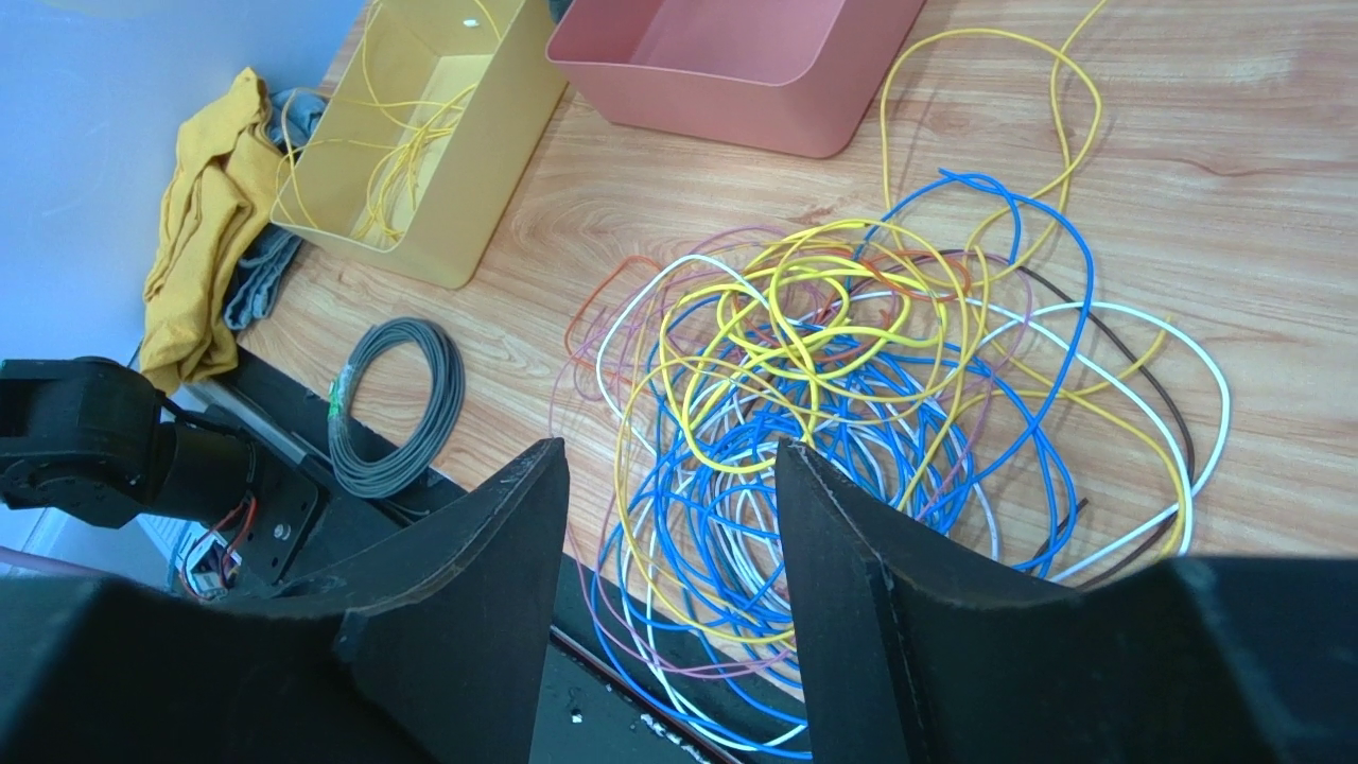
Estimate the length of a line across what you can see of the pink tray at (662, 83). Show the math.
Real span ≈ 17.5 cm
Opposite edges: (569, 79), (882, 79)
Apparent span = 882 − 569 = 313 px
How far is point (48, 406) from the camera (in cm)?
38.7
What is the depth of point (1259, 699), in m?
0.03
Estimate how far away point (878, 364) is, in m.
0.29
